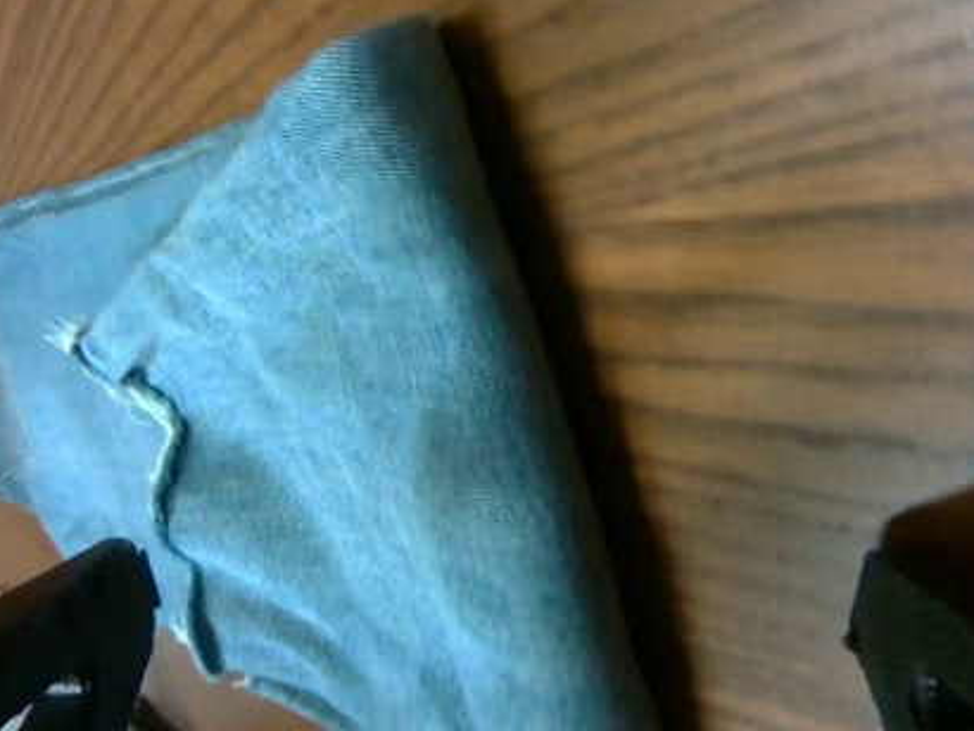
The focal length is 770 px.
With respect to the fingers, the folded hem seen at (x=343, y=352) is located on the left.
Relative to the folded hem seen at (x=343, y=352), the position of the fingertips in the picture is lower.
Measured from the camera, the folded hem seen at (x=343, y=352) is 143 millimeters away.
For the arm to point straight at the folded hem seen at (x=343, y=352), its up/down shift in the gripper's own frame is 3 millimeters up.
